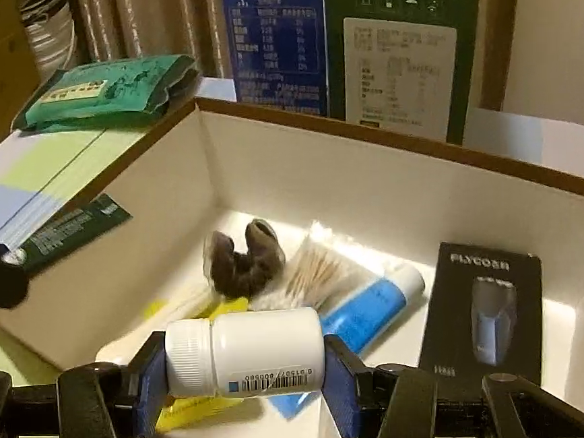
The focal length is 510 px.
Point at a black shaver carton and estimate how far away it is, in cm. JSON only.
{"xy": [483, 312], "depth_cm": 30.0}
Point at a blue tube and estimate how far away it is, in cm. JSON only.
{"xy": [372, 308], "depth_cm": 34.5}
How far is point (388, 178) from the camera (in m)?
0.359
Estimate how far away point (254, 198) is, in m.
0.449
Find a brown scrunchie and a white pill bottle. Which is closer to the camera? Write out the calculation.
Brown scrunchie: at (244, 261), depth ≈ 38.9 cm
White pill bottle: at (247, 352), depth ≈ 13.1 cm
Comparison: 13.1 < 38.9
Closer to the camera: white pill bottle
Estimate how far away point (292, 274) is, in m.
0.377
